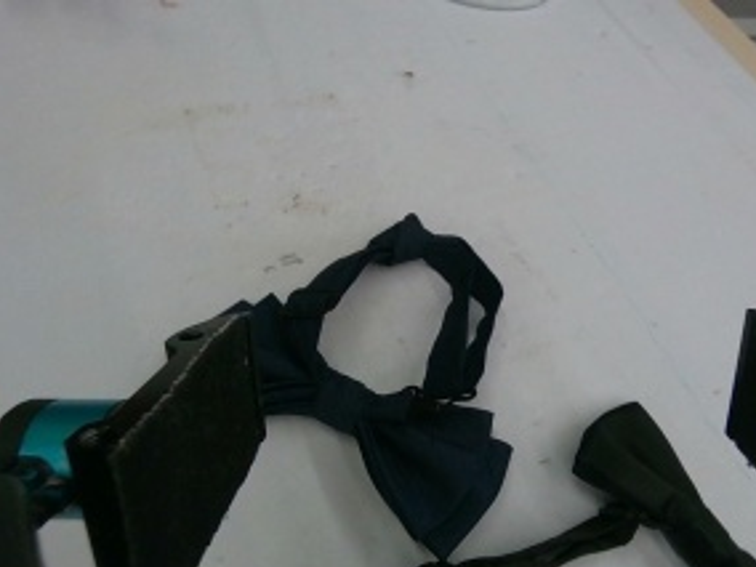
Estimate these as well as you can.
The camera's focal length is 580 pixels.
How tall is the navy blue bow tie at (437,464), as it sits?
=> 2.2cm.
